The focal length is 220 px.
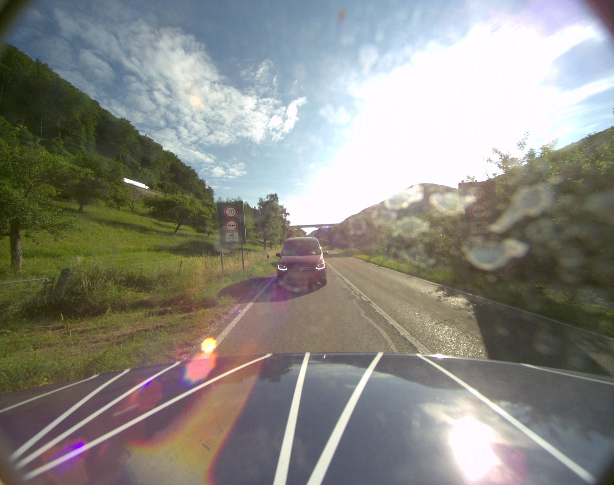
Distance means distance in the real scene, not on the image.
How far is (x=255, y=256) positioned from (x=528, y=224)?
1990 cm

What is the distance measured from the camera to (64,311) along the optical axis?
5236 millimetres

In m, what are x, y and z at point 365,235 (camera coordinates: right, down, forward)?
(7.82, -1.35, 29.35)

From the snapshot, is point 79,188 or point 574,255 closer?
point 574,255

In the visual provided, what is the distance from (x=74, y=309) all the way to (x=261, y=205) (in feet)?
89.5

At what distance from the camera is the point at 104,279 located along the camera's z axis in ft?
20.3

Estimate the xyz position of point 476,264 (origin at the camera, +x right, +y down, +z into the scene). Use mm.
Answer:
(6890, 792, 8849)

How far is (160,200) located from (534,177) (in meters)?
36.5

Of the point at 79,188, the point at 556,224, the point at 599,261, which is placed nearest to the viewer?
the point at 556,224

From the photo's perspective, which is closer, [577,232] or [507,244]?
[577,232]

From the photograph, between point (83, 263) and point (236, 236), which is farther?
point (83, 263)

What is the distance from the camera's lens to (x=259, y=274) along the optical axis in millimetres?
10437

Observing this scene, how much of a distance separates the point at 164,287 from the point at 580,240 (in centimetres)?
1162

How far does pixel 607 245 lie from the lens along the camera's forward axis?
198 inches

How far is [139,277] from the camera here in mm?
7420

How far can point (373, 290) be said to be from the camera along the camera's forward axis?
7.19 m

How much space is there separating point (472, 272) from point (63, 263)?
2014cm

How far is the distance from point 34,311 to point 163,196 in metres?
32.3

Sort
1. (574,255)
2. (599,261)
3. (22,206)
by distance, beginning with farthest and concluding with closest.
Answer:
(22,206) > (574,255) > (599,261)

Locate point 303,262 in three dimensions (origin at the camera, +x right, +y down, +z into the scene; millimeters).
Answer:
(-182, 619, 7670)

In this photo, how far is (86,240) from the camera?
16674 millimetres

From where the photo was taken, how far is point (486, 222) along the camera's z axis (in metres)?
7.17

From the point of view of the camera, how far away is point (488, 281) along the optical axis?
7.72 metres
